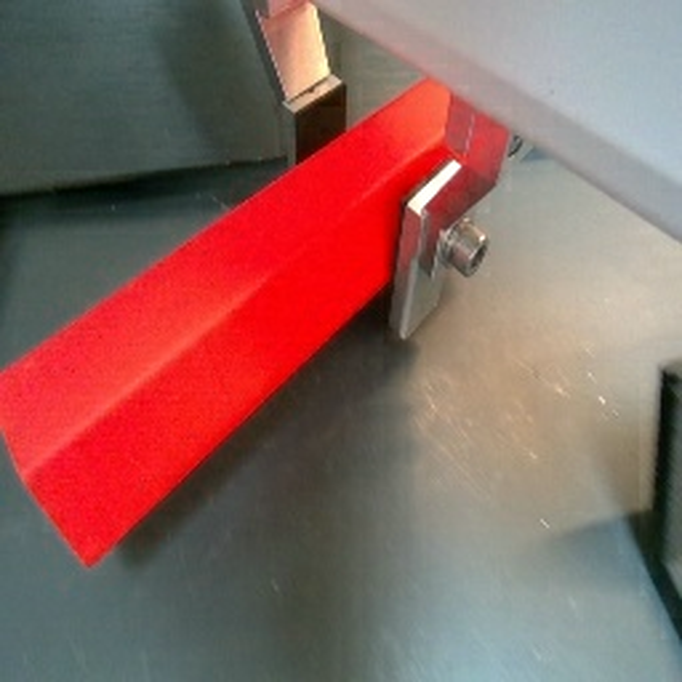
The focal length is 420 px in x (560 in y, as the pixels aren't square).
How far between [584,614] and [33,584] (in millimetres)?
148

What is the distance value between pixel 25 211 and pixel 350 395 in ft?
0.499

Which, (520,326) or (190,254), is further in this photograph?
(520,326)

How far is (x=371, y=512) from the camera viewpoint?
4.83 inches

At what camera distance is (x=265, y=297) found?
0.348ft

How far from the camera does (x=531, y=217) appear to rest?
187mm

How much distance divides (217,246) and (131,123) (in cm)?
9.7

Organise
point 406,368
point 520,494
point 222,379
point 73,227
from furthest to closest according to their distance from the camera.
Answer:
point 73,227 → point 406,368 → point 520,494 → point 222,379

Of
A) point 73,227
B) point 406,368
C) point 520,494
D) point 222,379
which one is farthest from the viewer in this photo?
point 73,227

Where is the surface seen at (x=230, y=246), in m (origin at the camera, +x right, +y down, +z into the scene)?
(-0.027, -0.019, 0.110)

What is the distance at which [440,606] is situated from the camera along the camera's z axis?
4.40 inches

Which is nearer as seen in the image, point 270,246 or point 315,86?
point 270,246

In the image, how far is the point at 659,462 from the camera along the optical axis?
0.110 metres

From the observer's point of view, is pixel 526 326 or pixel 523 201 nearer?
pixel 526 326

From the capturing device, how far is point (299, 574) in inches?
4.50

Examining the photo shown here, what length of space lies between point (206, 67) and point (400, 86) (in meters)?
0.086

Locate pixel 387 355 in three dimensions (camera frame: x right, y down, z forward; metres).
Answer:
(0.020, 0.003, 0.149)

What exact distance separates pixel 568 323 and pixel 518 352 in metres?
0.025

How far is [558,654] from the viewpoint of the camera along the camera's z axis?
107 millimetres

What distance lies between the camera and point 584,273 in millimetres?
171

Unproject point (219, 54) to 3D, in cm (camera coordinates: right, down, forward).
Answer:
(-4.8, -9.2, 17.6)

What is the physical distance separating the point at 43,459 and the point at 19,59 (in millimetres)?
148

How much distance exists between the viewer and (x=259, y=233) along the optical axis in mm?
112
